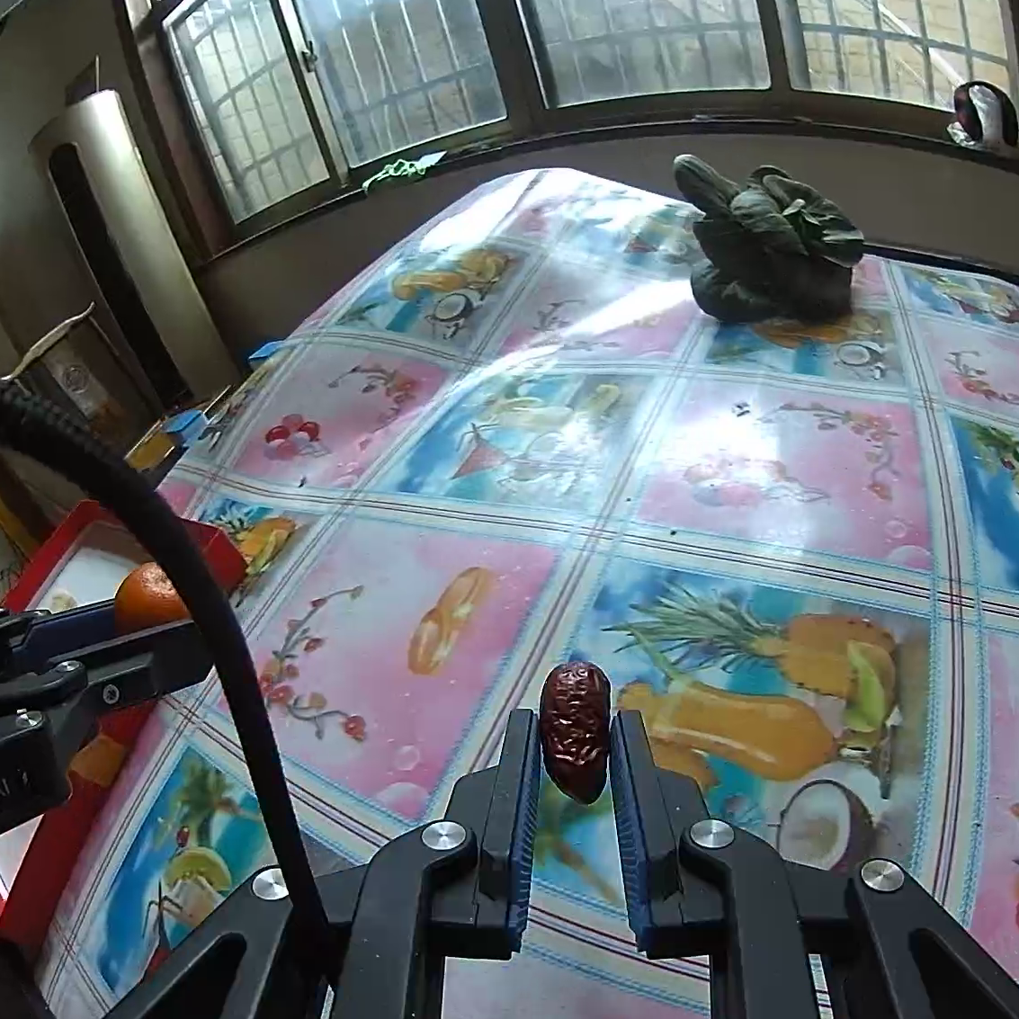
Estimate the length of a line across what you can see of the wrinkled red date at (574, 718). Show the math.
Actual size: about 3.2 cm
Endpoints: (572, 798), (576, 661)
Size in pixels = sqrt((576 - 572)^2 + (798 - 661)^2) = 137 px
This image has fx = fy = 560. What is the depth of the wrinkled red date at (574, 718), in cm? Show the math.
Depth = focal length * actual size / size in pixels = 560 * 3.2 / 137 = 13.1 cm
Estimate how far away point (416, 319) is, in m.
0.385
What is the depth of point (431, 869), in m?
0.071
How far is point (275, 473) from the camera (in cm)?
34.0
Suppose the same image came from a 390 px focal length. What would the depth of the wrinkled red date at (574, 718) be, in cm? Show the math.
Depth = focal length * actual size / size in pixels = 390 * 3.2 / 137 = 9.1 cm
